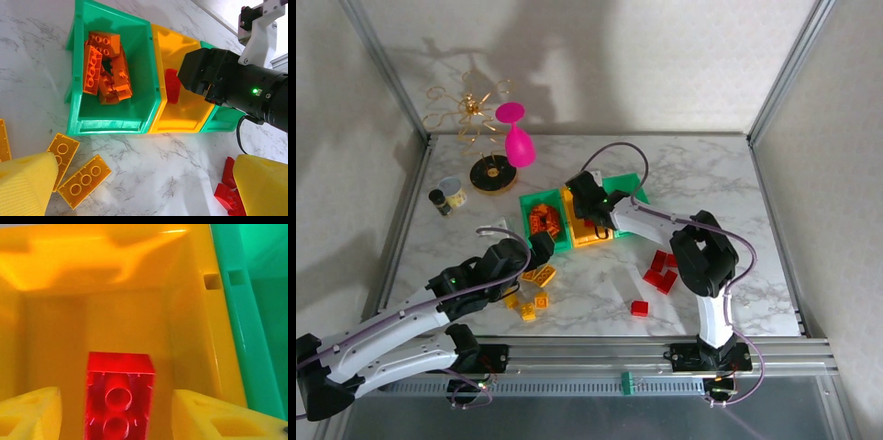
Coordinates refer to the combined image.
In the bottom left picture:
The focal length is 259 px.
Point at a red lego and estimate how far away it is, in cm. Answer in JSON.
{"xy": [119, 402], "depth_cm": 9.6}
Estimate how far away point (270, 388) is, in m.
0.095
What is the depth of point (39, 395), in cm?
8.3
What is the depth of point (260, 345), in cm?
9.9
